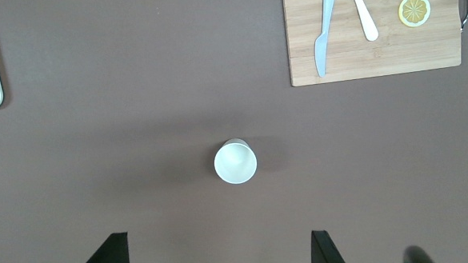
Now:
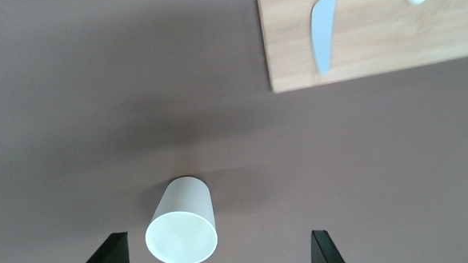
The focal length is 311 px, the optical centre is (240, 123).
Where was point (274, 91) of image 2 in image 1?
[293, 85]
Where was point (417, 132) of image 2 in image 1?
[380, 120]
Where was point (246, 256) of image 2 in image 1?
[269, 205]
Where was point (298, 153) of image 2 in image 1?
[306, 128]
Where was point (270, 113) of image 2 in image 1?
[290, 100]
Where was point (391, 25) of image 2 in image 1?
[358, 52]
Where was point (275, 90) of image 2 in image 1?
[294, 85]
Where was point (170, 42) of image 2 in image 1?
[238, 55]
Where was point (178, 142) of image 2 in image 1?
[234, 115]
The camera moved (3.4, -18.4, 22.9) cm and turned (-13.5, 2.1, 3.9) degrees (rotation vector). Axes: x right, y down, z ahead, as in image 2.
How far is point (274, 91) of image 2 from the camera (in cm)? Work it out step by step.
Same point in image 1: (293, 85)
Lens distortion: small
Corrected for the turn = (293, 85) rotated by (13.5, -2.1, -3.9) degrees = (279, 4)
Disparity in y = 4 - 91 = -87 px
Pixels from centre = 4 - 123 = -119 px
Depth = (focal length * move down - pixels from centre * move ahead) / disparity = (311 * (-18.4) - (-119) * 22.9) / (-87) = (-5722.4 - (-2725.1)) / (-87) = -2997.3 / (-87) = 34.5 cm
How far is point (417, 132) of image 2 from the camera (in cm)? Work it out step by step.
Same point in image 1: (380, 120)
Lens distortion: small
Corrected for the turn = (380, 120) rotated by (13.5, -2.1, -3.9) degrees = (368, 36)
Disparity in y = 36 - 132 = -96 px
Pixels from centre = 36 - 123 = -87 px
Depth = (focal length * move down - pixels from centre * move ahead) / disparity = (311 * (-18.4) - (-87) * 22.9) / (-96) = (-5722.4 - (-1992.3)) / (-96) = -3730.1 / (-96) = 38.9 cm
